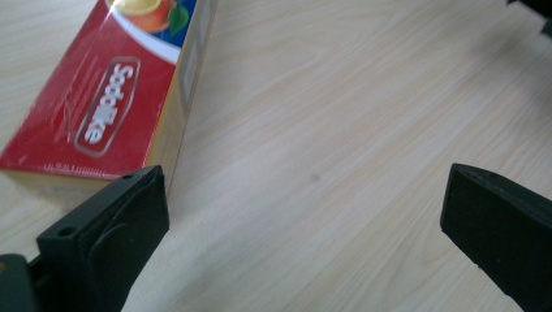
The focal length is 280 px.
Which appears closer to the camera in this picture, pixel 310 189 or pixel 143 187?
pixel 143 187

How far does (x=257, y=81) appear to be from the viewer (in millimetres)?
211

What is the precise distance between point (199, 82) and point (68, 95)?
0.293 feet

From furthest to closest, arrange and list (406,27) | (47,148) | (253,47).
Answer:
(406,27) → (253,47) → (47,148)

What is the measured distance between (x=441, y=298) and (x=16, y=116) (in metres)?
0.270

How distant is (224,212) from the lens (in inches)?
6.35

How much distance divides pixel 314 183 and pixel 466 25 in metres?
0.271

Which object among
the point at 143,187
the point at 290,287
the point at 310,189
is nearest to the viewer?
the point at 143,187

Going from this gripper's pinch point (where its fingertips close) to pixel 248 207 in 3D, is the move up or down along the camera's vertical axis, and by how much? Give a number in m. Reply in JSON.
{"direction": "down", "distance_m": 0.022}

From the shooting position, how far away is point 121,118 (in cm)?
12.3

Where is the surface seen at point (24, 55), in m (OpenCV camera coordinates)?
(-0.167, -0.067, 0.186)

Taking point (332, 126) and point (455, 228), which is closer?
point (455, 228)

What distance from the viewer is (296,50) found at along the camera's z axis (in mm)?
234

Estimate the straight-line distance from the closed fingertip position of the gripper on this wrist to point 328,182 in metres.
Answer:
0.073

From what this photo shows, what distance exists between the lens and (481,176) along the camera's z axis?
0.077m

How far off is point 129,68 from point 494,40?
1.156 feet

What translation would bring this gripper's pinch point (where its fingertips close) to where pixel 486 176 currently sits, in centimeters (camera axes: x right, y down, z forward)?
(4.8, -0.2, -3.6)

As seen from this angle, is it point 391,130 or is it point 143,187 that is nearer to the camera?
point 143,187

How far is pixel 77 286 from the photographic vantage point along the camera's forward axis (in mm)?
55

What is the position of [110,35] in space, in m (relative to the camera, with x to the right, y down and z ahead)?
(-0.084, -0.061, 0.141)

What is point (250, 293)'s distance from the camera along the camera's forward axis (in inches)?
5.68

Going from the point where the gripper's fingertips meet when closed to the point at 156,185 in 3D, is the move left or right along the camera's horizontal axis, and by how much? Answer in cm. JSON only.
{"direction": "left", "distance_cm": 4.4}

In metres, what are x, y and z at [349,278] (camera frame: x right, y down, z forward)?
(0.041, 0.068, 0.156)

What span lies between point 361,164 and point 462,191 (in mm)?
113

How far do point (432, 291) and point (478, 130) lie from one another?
0.468ft

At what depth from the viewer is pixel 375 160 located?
0.197 m

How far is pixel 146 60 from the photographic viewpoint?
0.139 meters
